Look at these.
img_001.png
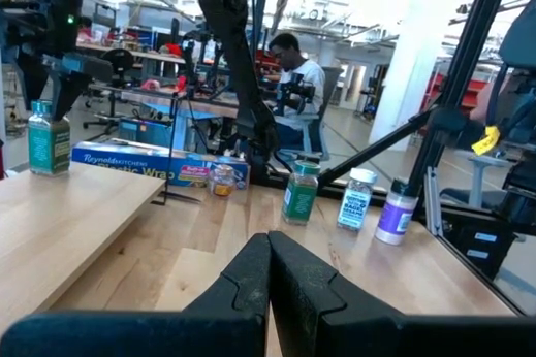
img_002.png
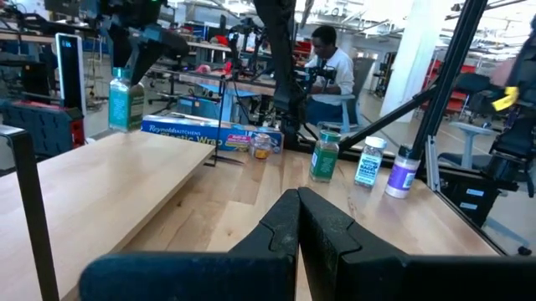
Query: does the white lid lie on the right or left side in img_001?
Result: Right.
